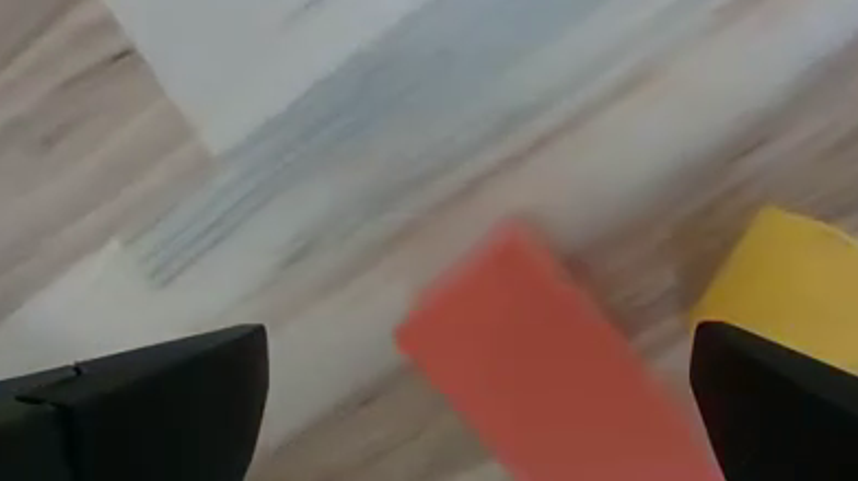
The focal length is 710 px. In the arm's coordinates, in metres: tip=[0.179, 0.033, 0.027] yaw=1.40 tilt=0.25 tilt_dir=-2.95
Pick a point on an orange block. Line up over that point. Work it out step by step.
Orange block: pixel (513, 346)
Spot straight below the gripper: (482, 321)
Error right in the picture ≈ 0.006 m
Error up in the picture ≈ -0.005 m
Picture right, in the arm's axes = (cos(yaw), sin(yaw)) = (cos(1.40), sin(1.40)) = (0.170, 0.985)
Picture up, in the arm's axes = (-sin(yaw), cos(yaw)) = (-0.985, 0.170)
Move = error right · picture right + error up · picture up = 0.006 · (0.170, 0.985) + (-0.005) · (-0.985, 0.170) = (0.006, 0.005) m
Goal = tip + move = (0.179, 0.033) + (0.006, 0.005) = (0.185, 0.038) m
Length of the move = √(0.006² + 0.005²) = 0.008 m
Lined up before the move (within 0.02 m)? 0.008 < 0.02, so yes
